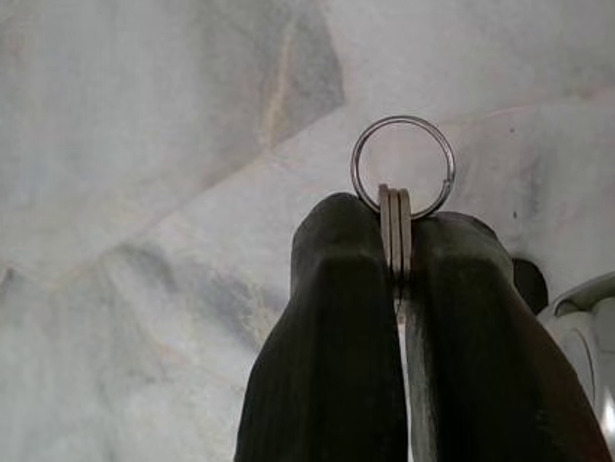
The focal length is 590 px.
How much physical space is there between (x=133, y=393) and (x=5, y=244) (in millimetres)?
255

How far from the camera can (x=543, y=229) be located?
63.1 centimetres

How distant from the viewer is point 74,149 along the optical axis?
0.756 metres

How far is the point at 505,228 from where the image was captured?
2.098ft

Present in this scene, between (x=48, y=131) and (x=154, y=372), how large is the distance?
33.1 centimetres

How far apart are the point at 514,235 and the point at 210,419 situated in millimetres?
418

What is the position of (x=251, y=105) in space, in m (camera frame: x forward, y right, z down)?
(0.700, -0.067, -0.149)

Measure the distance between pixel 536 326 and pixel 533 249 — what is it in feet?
2.004

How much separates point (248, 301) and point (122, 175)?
0.221m

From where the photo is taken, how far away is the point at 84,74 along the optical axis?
0.750m

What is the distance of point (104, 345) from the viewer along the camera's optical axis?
758mm

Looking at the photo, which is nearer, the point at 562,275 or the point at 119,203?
the point at 562,275

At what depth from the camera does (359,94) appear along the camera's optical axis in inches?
26.37

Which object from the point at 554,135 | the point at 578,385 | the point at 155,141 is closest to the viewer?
the point at 578,385

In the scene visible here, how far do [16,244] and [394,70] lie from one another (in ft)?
1.717

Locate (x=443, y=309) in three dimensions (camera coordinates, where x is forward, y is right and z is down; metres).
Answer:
(0.068, 0.016, 0.009)

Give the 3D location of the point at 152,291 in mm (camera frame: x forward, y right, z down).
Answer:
(739, -188, 74)

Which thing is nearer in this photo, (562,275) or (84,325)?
(562,275)

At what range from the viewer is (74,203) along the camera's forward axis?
759 mm

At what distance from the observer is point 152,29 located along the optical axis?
0.726 metres

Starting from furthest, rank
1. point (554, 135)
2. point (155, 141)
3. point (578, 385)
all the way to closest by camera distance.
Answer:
point (155, 141) > point (554, 135) > point (578, 385)

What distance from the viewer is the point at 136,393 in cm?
75.2

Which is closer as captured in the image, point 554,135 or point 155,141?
point 554,135
